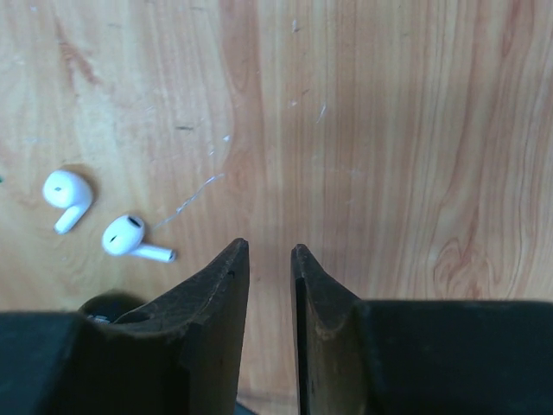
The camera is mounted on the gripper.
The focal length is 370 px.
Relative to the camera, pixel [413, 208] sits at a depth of 16 cm.
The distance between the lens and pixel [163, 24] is 13 cm.
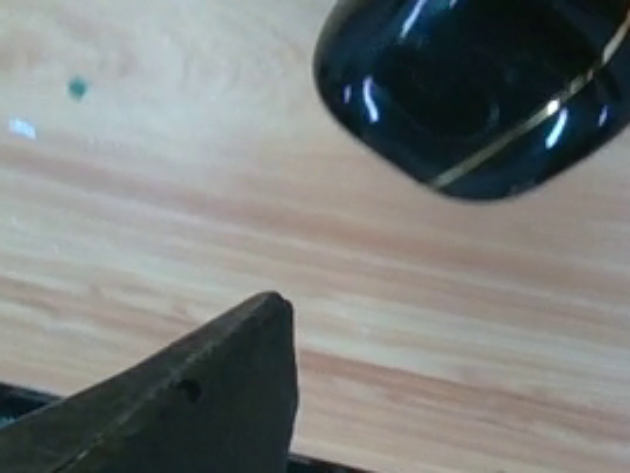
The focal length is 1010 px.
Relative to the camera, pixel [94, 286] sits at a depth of 29 cm.
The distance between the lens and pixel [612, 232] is 20 cm.
